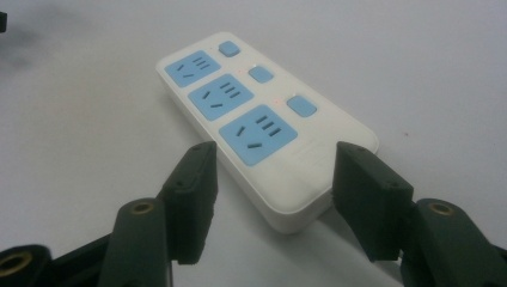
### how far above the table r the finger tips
~2.0 inches

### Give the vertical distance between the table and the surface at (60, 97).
~0.0 inches

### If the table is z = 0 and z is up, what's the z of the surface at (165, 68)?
~1.1 inches

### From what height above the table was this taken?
~5.7 inches

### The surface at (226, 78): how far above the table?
~1.2 inches

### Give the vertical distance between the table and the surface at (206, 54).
~1.1 inches

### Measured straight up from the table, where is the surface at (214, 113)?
~1.2 inches

